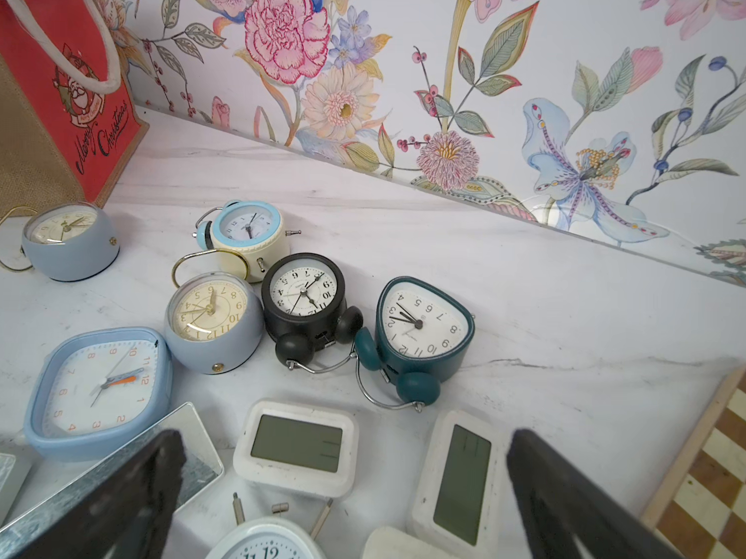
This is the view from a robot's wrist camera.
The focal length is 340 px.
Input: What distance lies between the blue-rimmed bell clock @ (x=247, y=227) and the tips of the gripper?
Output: approximately 313mm
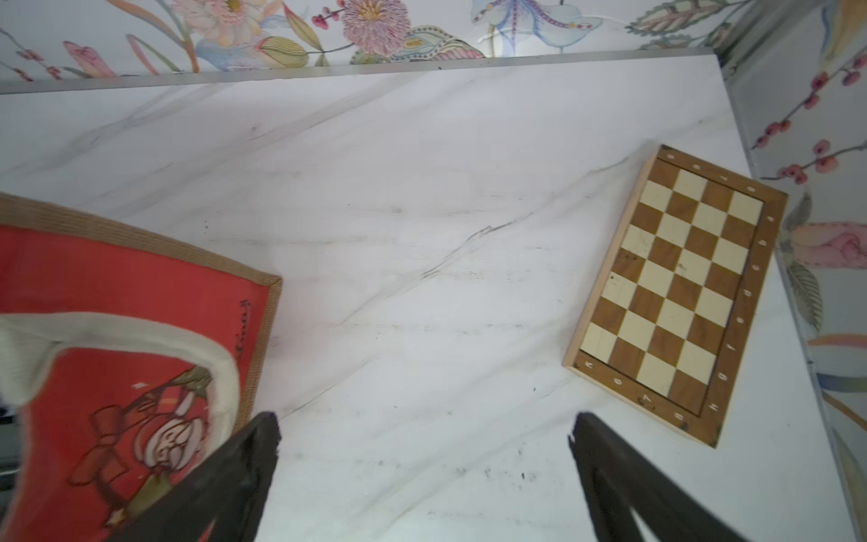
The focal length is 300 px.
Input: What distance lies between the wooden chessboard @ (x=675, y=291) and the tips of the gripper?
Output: approximately 299mm
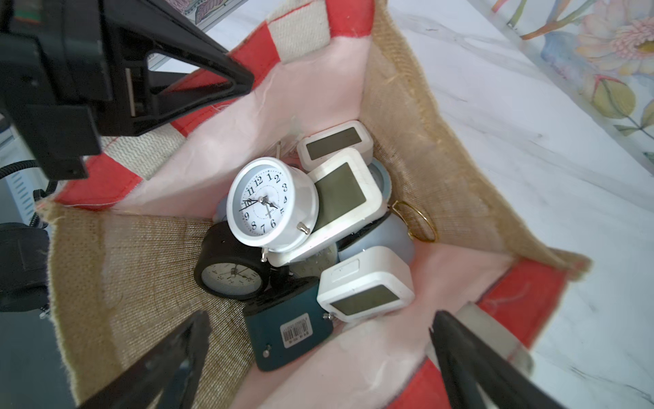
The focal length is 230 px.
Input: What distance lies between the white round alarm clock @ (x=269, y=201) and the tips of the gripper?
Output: approximately 125mm
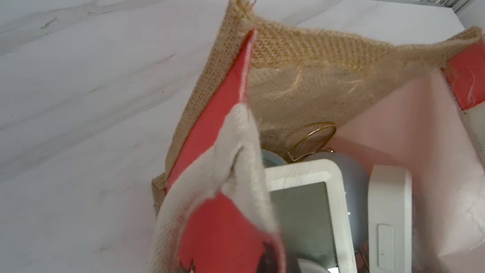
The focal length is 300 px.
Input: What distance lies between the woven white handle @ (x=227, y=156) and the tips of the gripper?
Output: approximately 38mm
